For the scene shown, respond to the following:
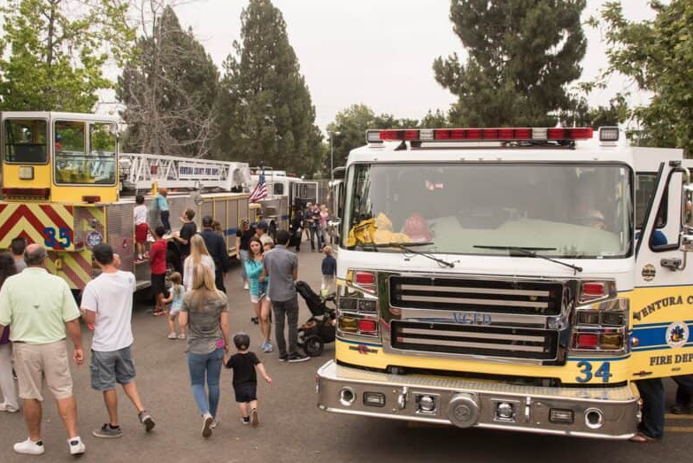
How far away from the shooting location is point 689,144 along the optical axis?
55.5ft

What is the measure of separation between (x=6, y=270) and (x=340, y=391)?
3.82 meters

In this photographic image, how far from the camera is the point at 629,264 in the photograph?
5497mm

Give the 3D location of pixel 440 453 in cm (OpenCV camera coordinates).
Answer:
(83, 197, 637)

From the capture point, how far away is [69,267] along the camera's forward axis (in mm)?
12011

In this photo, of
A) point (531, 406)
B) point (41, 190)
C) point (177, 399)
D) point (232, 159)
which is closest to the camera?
point (531, 406)

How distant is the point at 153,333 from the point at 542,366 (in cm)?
759

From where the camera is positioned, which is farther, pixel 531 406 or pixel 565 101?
pixel 565 101

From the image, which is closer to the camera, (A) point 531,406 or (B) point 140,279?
(A) point 531,406

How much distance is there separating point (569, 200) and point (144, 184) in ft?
44.8

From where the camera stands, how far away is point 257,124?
178 ft

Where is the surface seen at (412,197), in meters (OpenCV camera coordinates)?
(0.57, -0.29, 6.18)

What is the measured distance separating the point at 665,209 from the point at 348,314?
282 centimetres

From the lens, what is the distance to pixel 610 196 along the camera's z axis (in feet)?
18.7

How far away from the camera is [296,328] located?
9827mm

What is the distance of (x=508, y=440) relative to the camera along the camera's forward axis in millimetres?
6715

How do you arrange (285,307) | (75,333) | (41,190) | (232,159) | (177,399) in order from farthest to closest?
1. (232,159)
2. (41,190)
3. (285,307)
4. (177,399)
5. (75,333)

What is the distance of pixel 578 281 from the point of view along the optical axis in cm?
536

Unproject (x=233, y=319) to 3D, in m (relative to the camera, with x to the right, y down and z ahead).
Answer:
(-2.00, 1.55, 12.79)

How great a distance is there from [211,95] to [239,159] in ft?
18.5

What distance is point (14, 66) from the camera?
899 inches

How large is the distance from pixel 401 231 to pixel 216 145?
5205cm

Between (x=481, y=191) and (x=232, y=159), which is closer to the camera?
(x=481, y=191)
